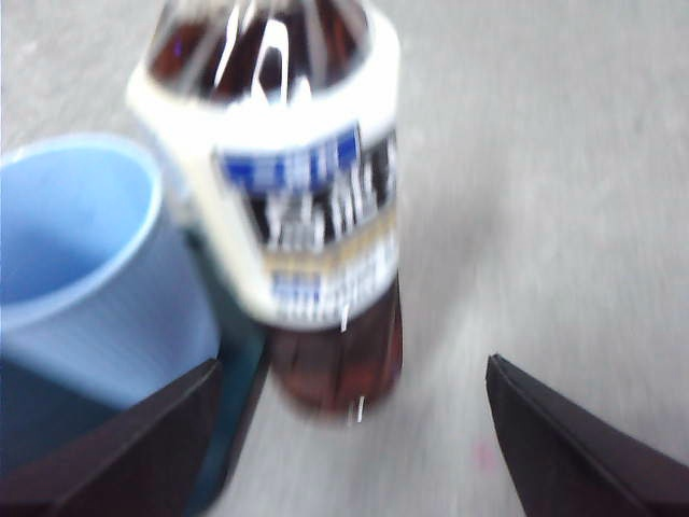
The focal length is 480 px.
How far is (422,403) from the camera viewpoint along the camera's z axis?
0.751 feet

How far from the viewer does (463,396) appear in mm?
229

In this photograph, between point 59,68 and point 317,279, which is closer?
point 317,279

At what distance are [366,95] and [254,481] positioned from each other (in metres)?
0.18

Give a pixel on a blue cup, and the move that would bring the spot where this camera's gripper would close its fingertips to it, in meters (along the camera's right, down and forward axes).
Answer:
(81, 270), offset (-0.126, -0.023, 0.101)

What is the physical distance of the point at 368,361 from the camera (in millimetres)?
187

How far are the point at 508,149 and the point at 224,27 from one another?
269 millimetres

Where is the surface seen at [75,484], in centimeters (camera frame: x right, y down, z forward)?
(-4.0, 3.3, 7.0)

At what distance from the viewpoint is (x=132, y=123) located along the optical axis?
1.206ft

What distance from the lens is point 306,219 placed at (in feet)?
0.36

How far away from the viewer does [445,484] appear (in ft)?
0.68

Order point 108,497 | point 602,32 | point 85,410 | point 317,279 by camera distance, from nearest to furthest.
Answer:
point 108,497
point 317,279
point 85,410
point 602,32

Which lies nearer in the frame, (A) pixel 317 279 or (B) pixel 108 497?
(B) pixel 108 497

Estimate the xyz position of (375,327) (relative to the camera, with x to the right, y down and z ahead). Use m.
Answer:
(0.008, 0.025, 0.168)

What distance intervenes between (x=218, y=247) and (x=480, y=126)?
261 millimetres

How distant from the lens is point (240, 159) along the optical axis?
0.318 ft

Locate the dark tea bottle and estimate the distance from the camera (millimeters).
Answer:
[285, 206], 107 millimeters

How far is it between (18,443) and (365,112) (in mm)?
232

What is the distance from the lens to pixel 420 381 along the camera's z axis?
0.23m
